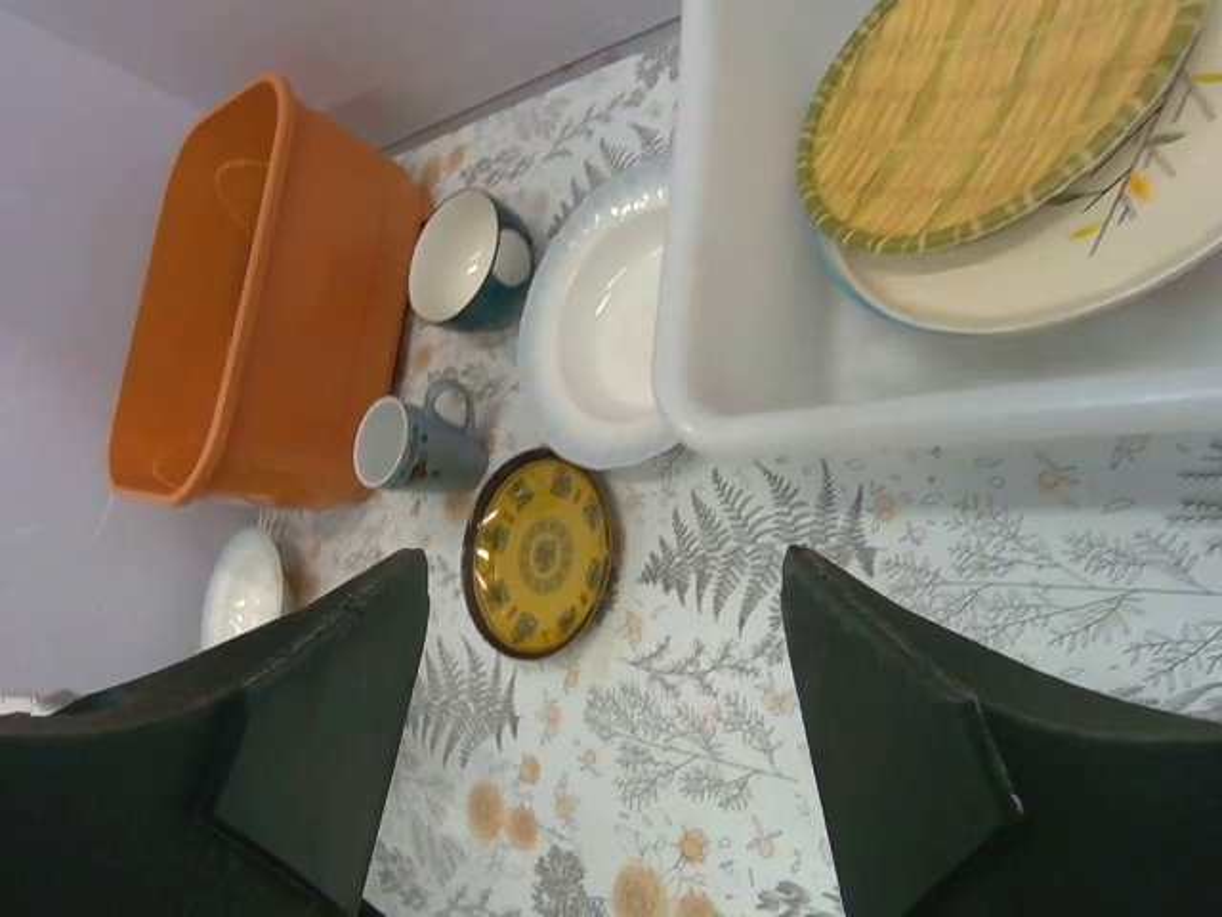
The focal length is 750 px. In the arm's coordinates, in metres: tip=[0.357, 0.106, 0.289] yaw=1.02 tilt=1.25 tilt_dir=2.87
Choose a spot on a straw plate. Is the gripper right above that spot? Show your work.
Straw plate: at (961, 109)
Going straight down, the gripper lands at: (988, 630)
Gap right in the picture ≈ 0.034 m (as if seen from straight overhead; perspective puts the point's pixel left of the landing spot)
Gap up in the picture ≈ 0.232 m
Picture right, in the arm's axes = (cos(yaw), sin(yaw)) = (cos(1.02), sin(1.02)) = (0.523, 0.852)
Picture up, in the arm's axes = (-sin(yaw), cos(yaw)) = (-0.852, 0.523)
Move = gap right × picture right + gap up × picture up = 0.034 × (0.523, 0.852) + 0.232 × (-0.852, 0.523) = (-0.180, 0.150) m
New position = tip + move = (0.357, 0.106) + (-0.180, 0.150) = (0.177, 0.256) m
Length of the move = √((-0.180)² + 0.150²) = 0.234 m
Lined up (within 0.02 m)? 0.234 ≥ 0.02, so no
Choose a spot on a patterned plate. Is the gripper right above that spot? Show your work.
Patterned plate: at (541, 533)
Going straight down, the gripper lands at: (988, 630)
Gap right in the picture ≈ -0.294 m
Gap up in the picture ≈ 0.082 m
Picture right, in the arm's axes = (cos(yaw), sin(yaw)) = (cos(1.02), sin(1.02)) = (0.523, 0.852)
Picture up, in the arm's axes = (-sin(yaw), cos(yaw)) = (-0.852, 0.523)
Move = gap right × picture right + gap up × picture up = -0.294 × (0.523, 0.852) + 0.082 × (-0.852, 0.523) = (-0.224, -0.208) m
New position = tip + move = (0.357, 0.106) + (-0.224, -0.208) = (0.133, -0.102) m
Length of the move = √((-0.224)² + (-0.208)²) = 0.306 m
Lined up (within 0.02 m)? 0.306 ≥ 0.02, so no
